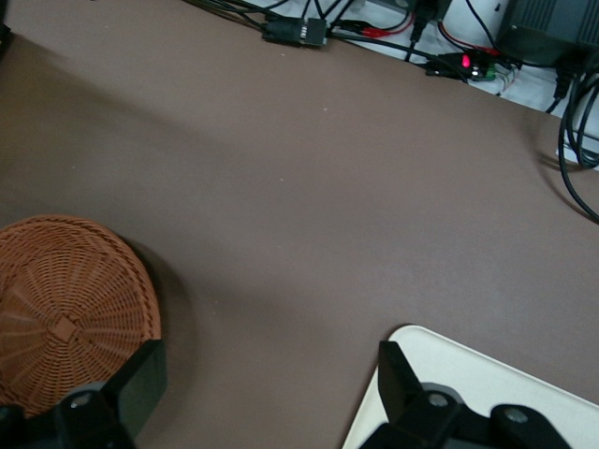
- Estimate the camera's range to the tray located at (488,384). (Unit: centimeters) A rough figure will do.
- 43 centimeters, roughly.
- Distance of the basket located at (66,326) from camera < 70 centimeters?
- Yes.
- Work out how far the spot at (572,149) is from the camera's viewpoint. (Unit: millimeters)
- Maybe 451 millimeters.
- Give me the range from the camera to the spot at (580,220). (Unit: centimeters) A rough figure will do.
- That's 45 centimeters.
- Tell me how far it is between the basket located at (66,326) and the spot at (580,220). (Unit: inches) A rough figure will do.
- approx 26 inches
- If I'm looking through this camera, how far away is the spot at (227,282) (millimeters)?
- 477 millimeters from the camera.
